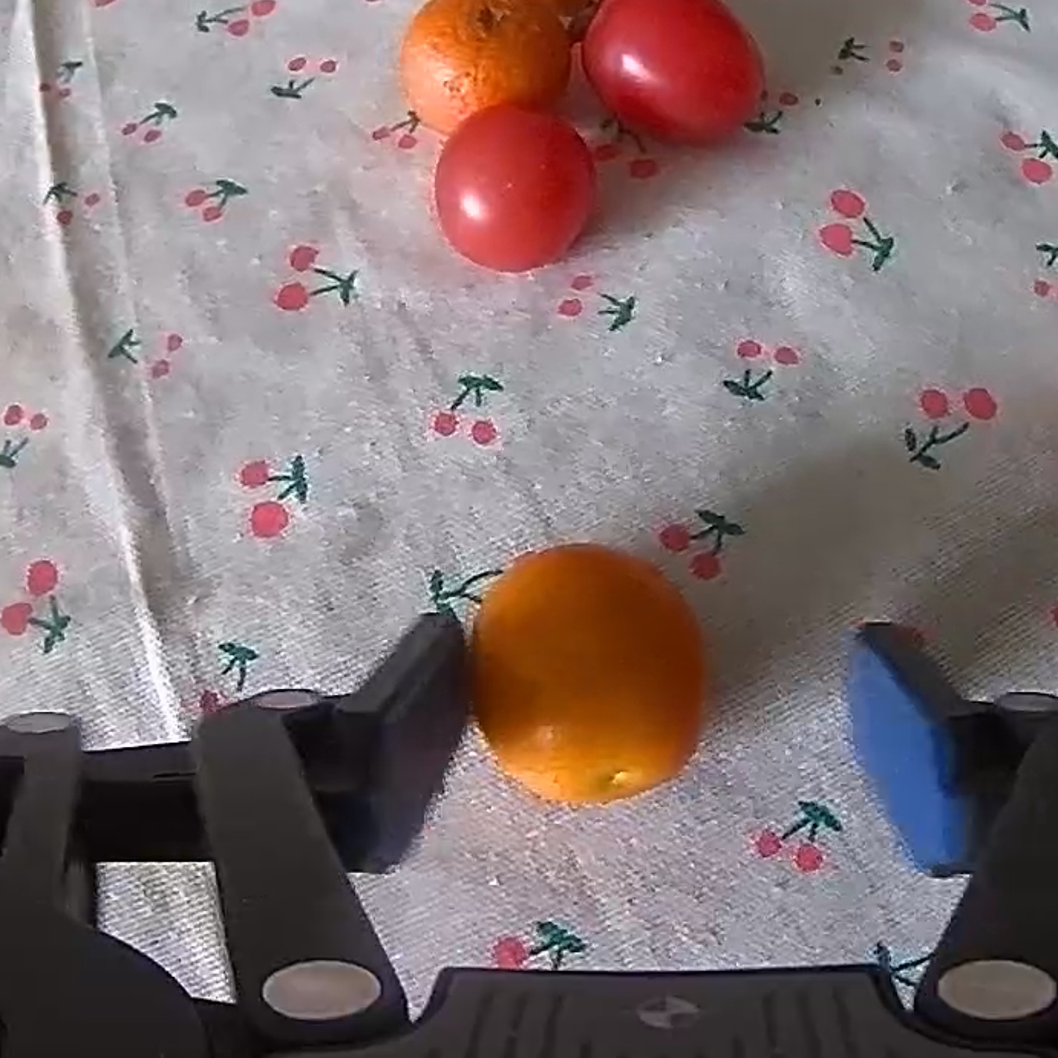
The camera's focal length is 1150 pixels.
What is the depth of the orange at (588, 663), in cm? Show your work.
Physical span ≈ 3.3 cm
Opposite edges: (583, 546), (594, 805)
Apparent span = √((594 - 583)² + (805 - 546)²) = 259 px
Distance from the camera = focal length × physical span / apparent span = 1150 × 3.3 / 259 = 14.7 cm
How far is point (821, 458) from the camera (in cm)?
18.6
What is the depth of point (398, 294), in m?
0.201
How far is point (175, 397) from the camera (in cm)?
18.9
